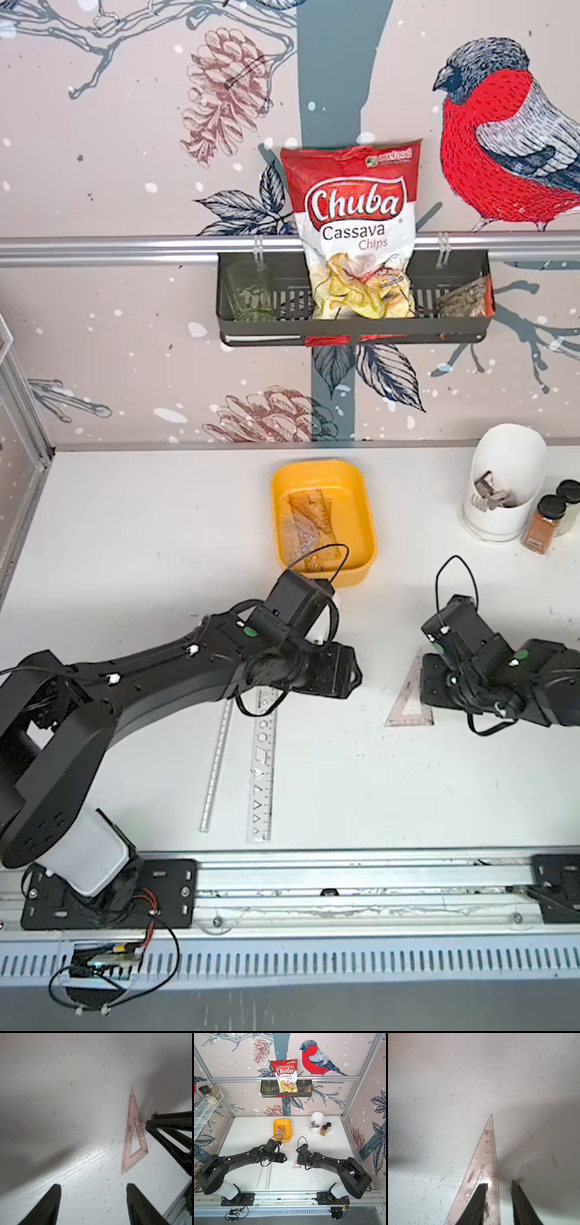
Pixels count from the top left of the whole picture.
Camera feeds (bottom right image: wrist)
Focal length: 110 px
I need to line up with the pinkish triangle @ (486, 1159). How far sideways? In cm, please.
1.2 cm left
Report the distance the pinkish triangle @ (486, 1159) lies ahead of the fingertips along the gripper's heading. In cm, please.
2.6 cm
